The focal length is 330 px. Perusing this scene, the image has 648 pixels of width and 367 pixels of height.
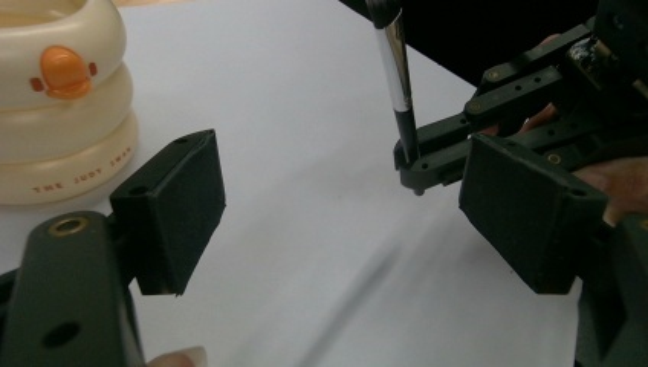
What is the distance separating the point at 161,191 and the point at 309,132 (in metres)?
0.234

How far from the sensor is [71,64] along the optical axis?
0.456ft

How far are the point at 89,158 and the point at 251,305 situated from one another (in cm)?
12.0

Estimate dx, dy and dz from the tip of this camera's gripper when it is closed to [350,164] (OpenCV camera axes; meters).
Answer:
(0.018, -0.012, 0.181)

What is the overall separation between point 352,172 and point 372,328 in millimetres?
129

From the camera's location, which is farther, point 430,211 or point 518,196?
point 430,211

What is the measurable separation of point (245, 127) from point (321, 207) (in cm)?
9.7

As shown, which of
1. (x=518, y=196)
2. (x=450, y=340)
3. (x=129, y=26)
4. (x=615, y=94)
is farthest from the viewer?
(x=129, y=26)

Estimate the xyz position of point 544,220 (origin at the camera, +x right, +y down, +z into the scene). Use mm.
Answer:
(50, 8, 75)

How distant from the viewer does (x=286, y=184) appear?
25.1cm

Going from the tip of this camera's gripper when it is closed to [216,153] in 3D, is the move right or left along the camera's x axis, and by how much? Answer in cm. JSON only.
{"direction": "left", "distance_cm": 3.8}

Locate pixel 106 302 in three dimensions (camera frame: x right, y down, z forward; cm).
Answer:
(-3.3, 1.8, 5.1)

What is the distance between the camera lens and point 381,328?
7.87 inches

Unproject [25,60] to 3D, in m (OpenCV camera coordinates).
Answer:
(-0.117, -0.048, 0.129)

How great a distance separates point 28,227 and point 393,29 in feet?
0.683

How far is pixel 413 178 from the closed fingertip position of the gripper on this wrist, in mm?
72

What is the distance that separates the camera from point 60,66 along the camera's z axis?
5.37 inches

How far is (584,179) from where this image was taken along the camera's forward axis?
6.00 inches

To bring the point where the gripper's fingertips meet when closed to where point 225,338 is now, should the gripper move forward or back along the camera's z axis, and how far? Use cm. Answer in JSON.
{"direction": "forward", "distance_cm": 6.2}

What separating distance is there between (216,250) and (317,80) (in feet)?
0.757

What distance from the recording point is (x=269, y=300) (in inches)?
7.48

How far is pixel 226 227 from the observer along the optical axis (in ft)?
0.697

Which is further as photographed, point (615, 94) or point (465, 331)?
point (465, 331)

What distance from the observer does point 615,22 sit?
0.149 m

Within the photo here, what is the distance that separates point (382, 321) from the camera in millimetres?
202

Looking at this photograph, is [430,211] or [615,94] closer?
[615,94]

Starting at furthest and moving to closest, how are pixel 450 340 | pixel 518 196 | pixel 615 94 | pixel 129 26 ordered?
pixel 129 26 > pixel 450 340 > pixel 615 94 > pixel 518 196
